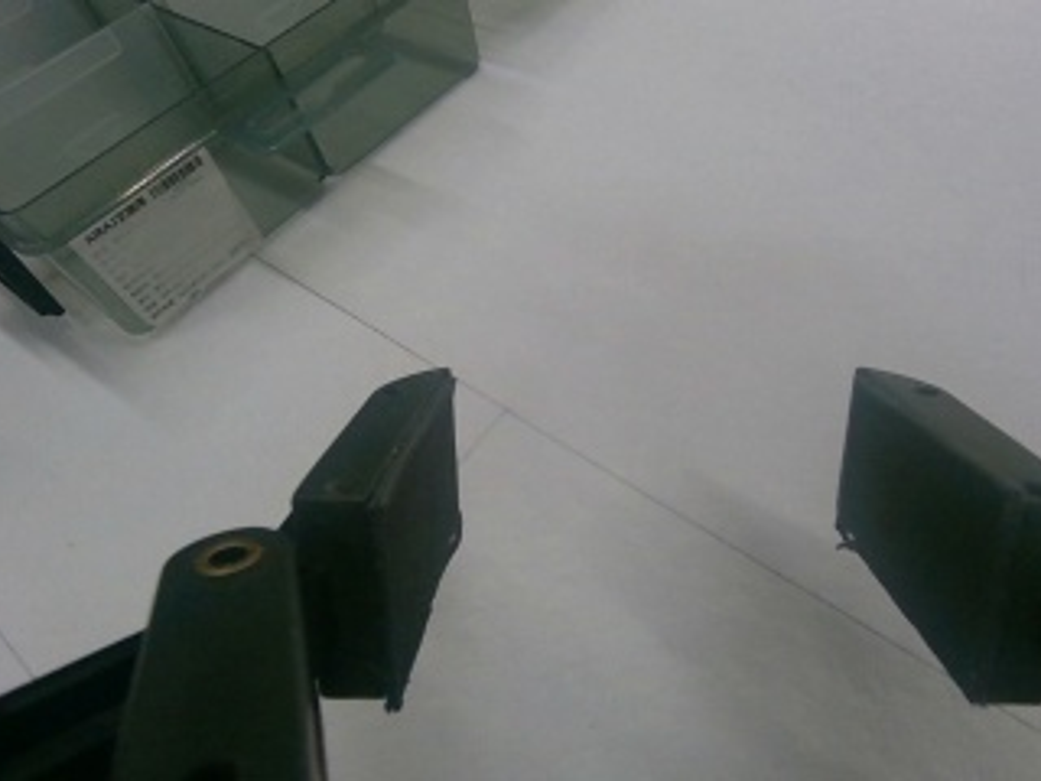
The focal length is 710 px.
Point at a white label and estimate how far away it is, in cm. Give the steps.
Location: (161, 248)
Edges: (112, 286), (231, 195)
Size in pixels = √((231 - 112)² + (286 - 195)²) = 150 px
Physical size ≈ 3.3 cm
Depth = focal length · physical size / size in pixels = 710 · 3.3 / 150 = 15.6 cm
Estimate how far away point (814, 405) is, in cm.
14.0
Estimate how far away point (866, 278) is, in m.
0.155
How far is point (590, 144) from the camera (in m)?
0.190
